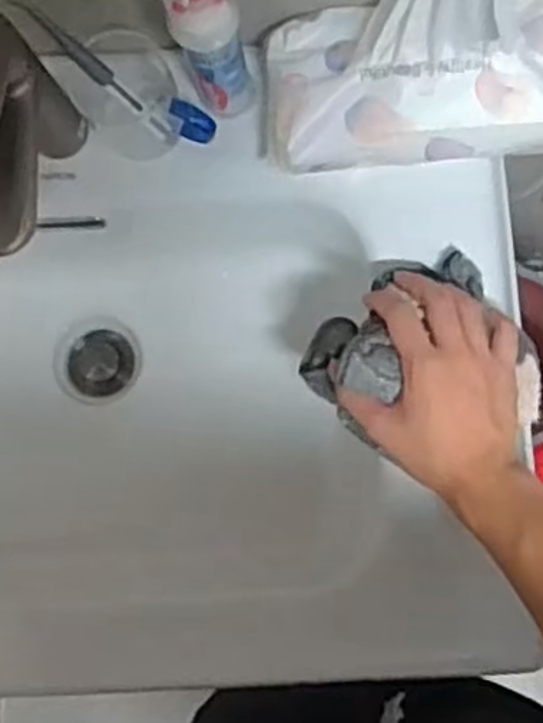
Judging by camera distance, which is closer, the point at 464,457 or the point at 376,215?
the point at 464,457

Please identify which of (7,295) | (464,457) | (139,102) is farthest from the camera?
(7,295)

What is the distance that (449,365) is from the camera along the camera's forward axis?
1.846ft

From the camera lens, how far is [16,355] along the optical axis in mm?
786

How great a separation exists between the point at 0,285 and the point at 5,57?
0.290 meters

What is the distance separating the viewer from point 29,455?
0.794m

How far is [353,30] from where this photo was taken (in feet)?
2.002

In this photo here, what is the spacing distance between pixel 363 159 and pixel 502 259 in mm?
129

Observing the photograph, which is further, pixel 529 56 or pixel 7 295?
pixel 7 295

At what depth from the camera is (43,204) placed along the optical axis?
2.253 ft

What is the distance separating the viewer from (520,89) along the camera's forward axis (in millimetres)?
582

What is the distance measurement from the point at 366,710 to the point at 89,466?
31.1cm

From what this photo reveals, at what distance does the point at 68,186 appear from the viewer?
688 millimetres

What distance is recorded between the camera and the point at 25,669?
78.3 centimetres

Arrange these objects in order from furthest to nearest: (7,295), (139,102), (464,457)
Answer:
(7,295) → (139,102) → (464,457)

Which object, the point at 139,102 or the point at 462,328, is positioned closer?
the point at 462,328

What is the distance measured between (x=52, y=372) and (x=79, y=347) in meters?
0.032

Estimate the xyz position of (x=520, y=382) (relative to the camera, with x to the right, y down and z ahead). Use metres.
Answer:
(0.174, 0.015, 0.610)

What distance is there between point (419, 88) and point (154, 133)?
8.38 inches

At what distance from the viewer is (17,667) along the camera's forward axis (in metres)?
0.781

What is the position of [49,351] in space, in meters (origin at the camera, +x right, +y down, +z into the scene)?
(-0.193, -0.011, 0.790)

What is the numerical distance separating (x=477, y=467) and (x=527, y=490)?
0.035 meters

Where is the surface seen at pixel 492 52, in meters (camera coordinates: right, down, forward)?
(0.148, -0.207, 0.566)
